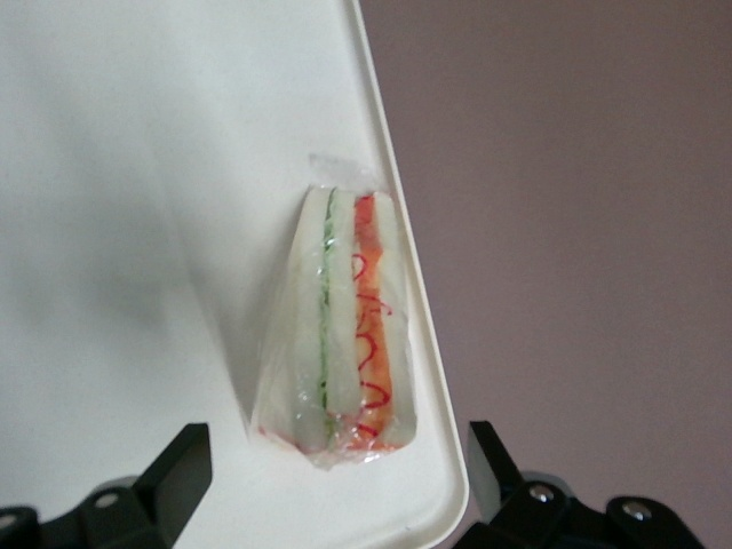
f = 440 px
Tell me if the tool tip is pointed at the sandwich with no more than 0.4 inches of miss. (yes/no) No.
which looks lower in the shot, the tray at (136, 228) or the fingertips The fingertips.
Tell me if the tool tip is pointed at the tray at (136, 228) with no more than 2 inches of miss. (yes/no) No.
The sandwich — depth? 7.7 inches.
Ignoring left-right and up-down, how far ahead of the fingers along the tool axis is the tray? 2.7 inches.
